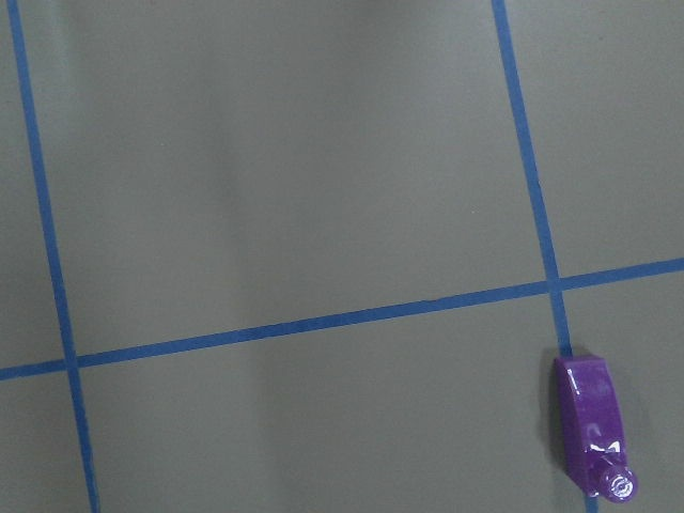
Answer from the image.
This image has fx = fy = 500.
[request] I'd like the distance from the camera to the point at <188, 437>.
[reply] 41.3 cm
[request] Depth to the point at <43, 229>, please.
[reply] 42.0 cm
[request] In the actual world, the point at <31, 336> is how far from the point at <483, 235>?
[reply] 38.7 cm
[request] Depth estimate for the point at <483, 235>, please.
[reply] 40.0 cm
